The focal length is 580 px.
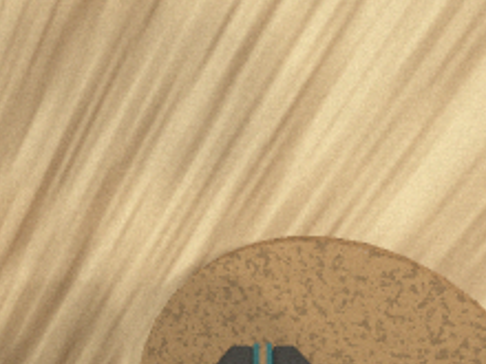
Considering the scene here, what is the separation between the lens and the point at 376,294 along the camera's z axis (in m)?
0.13

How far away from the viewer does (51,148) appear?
0.508 feet

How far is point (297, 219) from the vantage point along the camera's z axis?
0.14 meters

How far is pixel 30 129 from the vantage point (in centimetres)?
15.6

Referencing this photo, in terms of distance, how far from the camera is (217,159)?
140 millimetres

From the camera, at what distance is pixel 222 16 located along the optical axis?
0.427 ft

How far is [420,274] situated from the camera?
12.6 cm
